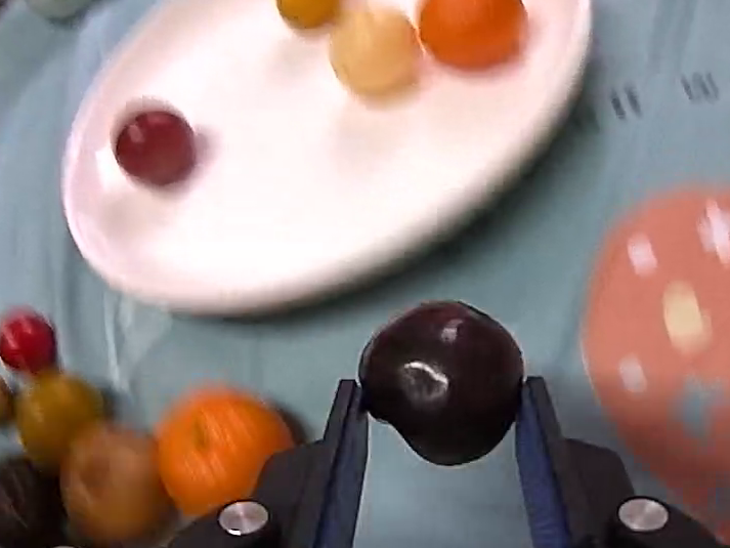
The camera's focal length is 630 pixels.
> Would the right arm have the shorter reach to the red fruit at (154, 148), if arms stood at the photo's left and right edges?
No
> With a dark bar growing down from the image's top, would the red fruit at (154, 148) stay uncovered longer than the dark purple plum?
No
> Does dragging the red fruit at (154, 148) rightward take it away from the middle of the image?
No
> When painting this scene from back to front, would the dark purple plum be painted after the red fruit at (154, 148)?
Yes
